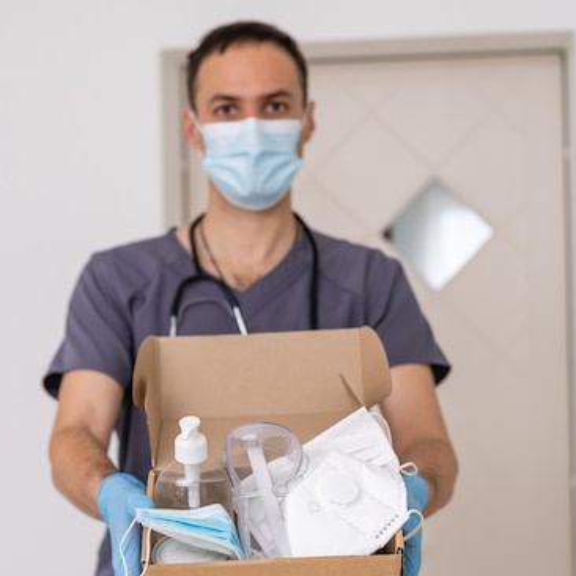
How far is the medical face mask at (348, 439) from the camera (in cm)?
100.3
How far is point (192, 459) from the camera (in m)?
0.935
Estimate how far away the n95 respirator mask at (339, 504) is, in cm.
89.9
